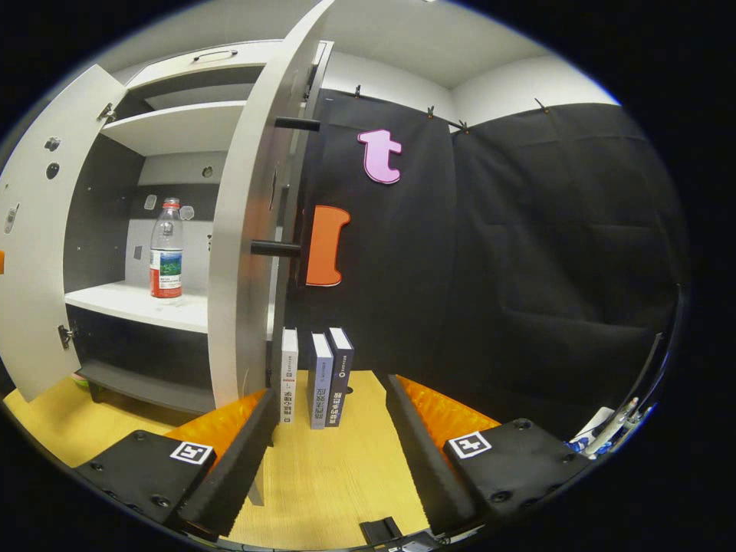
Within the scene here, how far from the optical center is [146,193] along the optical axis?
1.551ft

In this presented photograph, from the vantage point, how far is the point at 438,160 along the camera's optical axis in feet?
3.141

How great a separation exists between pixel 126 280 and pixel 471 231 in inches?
49.46

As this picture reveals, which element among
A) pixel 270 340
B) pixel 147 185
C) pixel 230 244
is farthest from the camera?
pixel 147 185

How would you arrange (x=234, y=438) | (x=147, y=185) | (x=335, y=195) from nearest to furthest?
1. (x=234, y=438)
2. (x=147, y=185)
3. (x=335, y=195)

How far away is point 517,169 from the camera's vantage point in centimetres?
78.2

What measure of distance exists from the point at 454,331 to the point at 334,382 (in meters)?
0.613

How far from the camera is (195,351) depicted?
55.9 cm

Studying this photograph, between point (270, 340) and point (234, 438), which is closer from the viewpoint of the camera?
point (234, 438)

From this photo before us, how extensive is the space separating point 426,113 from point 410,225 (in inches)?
27.29

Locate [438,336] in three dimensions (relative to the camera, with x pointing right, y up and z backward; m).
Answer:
(0.309, -0.290, -1.002)

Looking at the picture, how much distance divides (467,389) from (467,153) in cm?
114.7

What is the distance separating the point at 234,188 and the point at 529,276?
0.918 meters

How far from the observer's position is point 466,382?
86.2cm

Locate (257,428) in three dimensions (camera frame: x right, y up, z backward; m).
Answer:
(-0.050, -0.085, -0.089)

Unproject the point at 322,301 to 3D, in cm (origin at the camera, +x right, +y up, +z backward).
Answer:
(-16.2, -10.5, -86.7)

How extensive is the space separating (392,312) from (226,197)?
88.1cm

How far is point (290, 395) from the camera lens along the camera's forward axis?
504 mm

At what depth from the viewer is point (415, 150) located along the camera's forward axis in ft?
3.069

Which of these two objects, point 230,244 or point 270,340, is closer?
point 230,244

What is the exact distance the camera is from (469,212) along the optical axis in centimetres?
95.2

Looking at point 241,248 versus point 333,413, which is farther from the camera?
point 333,413

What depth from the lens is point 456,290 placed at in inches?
38.30
